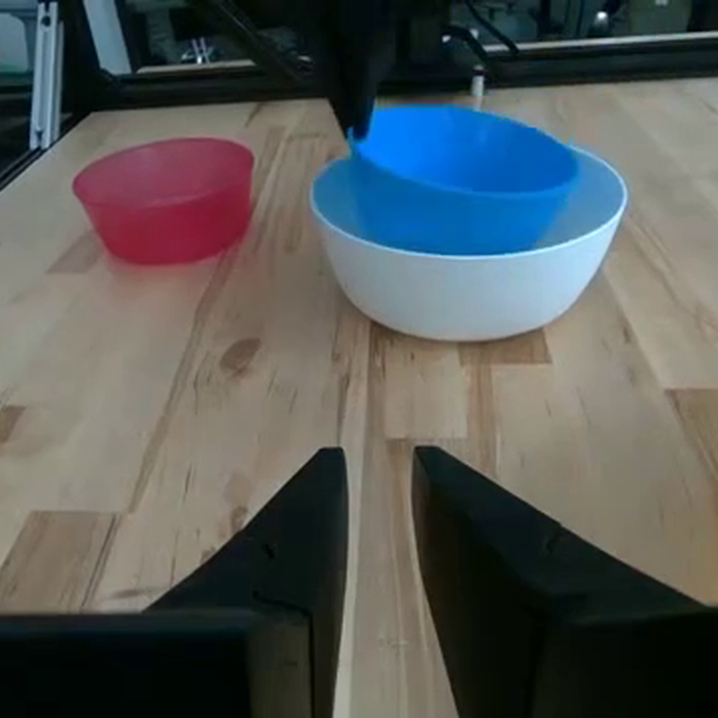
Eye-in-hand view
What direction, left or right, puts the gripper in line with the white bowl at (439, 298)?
Hmm, right.
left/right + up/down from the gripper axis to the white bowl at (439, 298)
Go 48 mm to the right and 25 mm down.
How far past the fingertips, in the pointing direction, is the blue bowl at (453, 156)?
316 mm.
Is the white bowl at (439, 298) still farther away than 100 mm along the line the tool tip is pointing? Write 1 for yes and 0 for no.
1
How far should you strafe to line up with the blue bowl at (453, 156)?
It's 72 mm to the right.
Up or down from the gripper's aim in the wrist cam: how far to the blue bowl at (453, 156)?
Should be 34 mm up.
